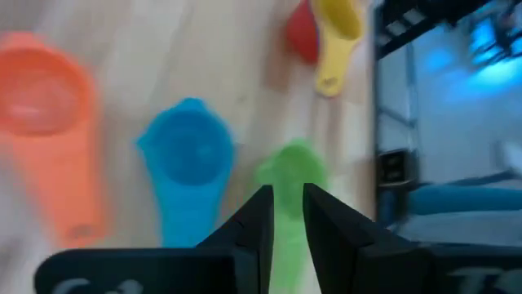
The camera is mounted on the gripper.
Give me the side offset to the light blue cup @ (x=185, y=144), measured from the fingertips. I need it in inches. 3.0 in left
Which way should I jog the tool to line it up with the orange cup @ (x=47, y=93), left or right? left
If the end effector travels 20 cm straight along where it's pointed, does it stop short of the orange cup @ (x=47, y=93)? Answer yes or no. no
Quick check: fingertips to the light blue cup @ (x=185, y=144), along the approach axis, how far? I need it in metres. about 0.117 m
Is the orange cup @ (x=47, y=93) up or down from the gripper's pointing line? up
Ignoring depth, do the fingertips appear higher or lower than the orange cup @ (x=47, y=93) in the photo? lower
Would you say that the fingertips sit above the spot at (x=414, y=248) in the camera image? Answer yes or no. yes
